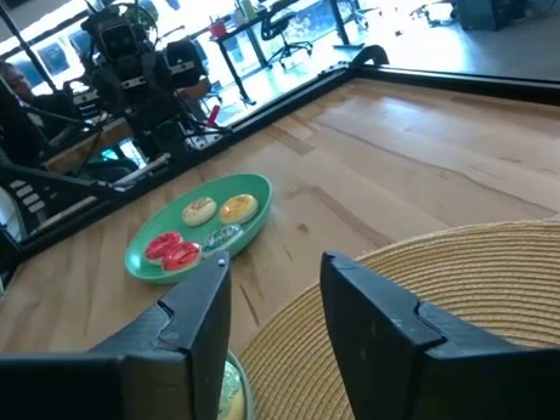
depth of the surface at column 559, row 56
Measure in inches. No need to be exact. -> It's 95 inches away.
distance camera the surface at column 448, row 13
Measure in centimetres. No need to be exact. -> The depth is 379 centimetres.
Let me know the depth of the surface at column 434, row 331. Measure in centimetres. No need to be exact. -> Approximately 7 centimetres.
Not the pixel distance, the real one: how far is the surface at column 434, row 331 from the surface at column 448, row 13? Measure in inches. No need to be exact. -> Around 175 inches.
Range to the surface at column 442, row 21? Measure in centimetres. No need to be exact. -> It's 386 centimetres away.
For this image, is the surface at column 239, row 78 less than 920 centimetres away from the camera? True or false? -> true
